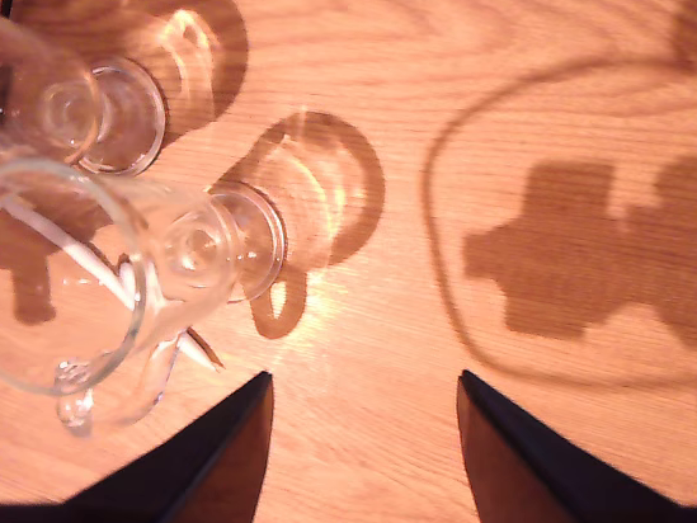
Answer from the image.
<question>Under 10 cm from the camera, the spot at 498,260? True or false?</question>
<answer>false</answer>
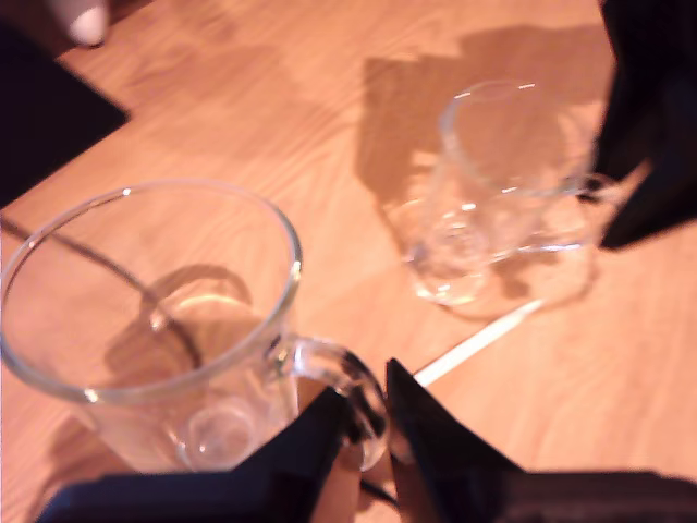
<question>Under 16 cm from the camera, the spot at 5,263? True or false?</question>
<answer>false</answer>
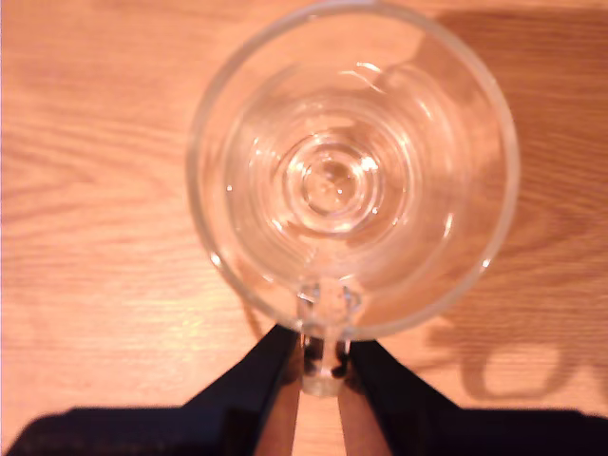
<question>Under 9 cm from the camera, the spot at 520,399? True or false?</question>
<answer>false</answer>
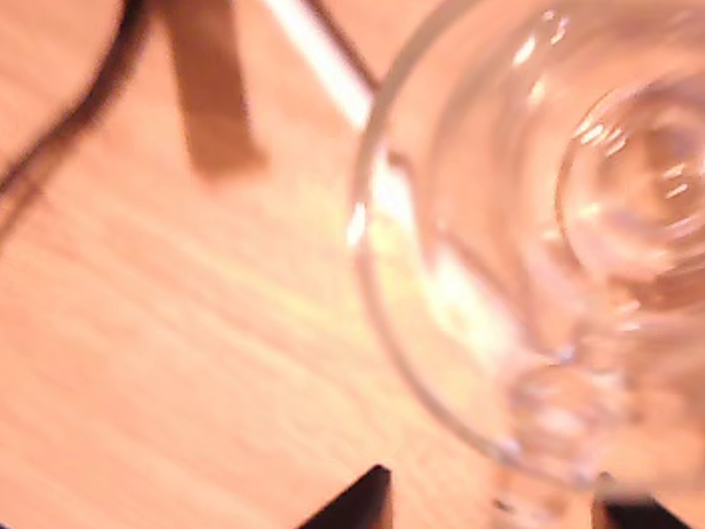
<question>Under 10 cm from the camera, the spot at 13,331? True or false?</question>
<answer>false</answer>
